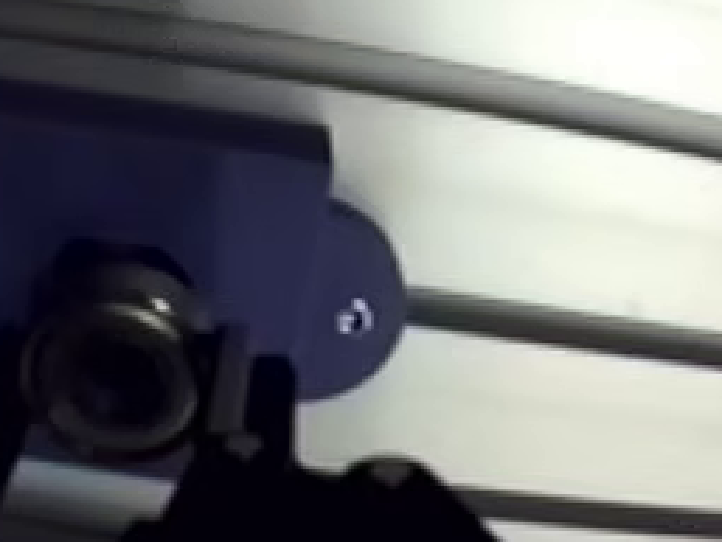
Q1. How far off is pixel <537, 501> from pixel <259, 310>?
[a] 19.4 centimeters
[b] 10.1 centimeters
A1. b

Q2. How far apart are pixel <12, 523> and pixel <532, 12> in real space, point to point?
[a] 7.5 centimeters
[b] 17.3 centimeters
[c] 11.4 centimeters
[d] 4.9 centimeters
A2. b

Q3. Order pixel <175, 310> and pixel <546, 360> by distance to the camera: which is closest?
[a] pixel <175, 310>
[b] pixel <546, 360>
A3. a

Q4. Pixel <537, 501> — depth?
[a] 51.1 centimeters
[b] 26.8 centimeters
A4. b

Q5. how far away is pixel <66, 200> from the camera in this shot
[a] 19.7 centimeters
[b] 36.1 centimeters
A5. a

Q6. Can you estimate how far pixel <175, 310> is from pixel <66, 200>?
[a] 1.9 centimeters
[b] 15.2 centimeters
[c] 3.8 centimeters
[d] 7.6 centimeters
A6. c

